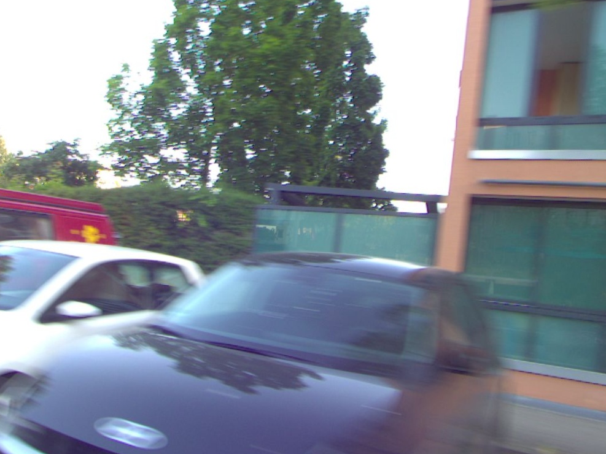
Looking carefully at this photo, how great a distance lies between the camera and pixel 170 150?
15.3 m

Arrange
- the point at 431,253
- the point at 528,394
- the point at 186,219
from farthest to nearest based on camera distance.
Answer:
1. the point at 186,219
2. the point at 431,253
3. the point at 528,394

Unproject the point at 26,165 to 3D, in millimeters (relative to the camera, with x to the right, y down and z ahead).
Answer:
(-9496, -2057, 19764)

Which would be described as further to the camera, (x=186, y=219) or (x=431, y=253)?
(x=186, y=219)

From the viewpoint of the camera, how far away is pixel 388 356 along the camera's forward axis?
3027 millimetres

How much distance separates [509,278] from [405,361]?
679cm

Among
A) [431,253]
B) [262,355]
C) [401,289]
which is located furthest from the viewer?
[431,253]

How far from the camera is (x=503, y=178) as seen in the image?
30.4 feet

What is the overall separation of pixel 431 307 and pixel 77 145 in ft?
65.1

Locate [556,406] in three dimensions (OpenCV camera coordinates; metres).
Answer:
(3.22, 2.26, 8.35)

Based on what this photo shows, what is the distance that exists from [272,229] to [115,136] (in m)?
6.51

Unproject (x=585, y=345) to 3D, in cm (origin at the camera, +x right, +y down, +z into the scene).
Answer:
(379, 159, 895)

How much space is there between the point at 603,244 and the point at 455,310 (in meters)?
6.14

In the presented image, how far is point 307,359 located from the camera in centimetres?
282

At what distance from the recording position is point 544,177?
9.05m

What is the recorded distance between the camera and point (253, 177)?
16.0 metres

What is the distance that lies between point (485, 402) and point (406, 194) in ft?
22.7

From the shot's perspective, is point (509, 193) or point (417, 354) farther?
point (509, 193)

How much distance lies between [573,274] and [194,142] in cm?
895

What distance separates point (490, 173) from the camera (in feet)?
30.6

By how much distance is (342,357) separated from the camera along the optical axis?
111 inches

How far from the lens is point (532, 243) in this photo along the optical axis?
9352mm

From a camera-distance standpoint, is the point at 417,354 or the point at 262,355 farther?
the point at 417,354
